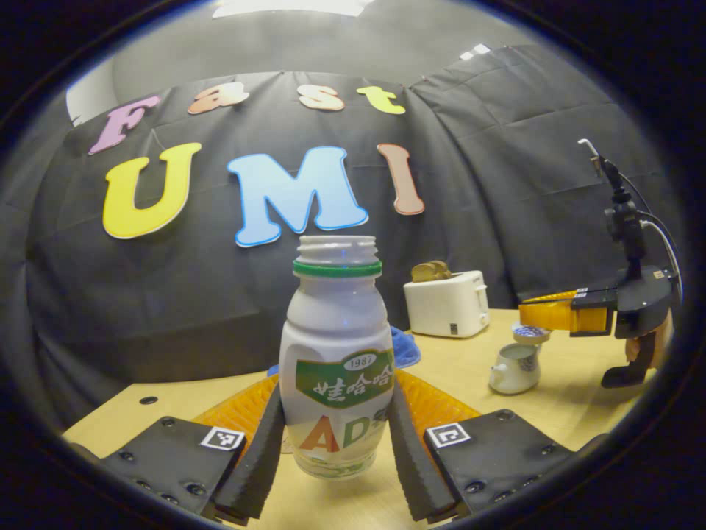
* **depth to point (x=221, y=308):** 48.7 centimetres
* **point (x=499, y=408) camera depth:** 20.3 centimetres
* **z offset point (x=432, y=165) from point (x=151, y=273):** 41.3 centimetres
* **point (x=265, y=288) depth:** 52.6 centimetres
